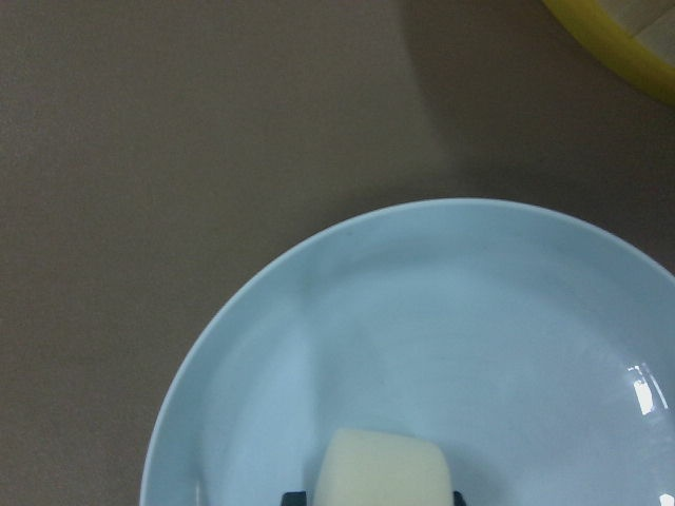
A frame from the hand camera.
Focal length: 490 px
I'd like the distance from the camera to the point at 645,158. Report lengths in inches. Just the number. 6.3
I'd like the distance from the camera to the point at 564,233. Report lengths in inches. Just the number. 5.5
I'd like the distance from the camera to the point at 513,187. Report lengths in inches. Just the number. 6.3
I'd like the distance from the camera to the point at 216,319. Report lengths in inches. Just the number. 5.4
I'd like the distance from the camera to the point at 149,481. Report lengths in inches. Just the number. 5.3
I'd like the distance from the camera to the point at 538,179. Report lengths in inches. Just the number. 6.3
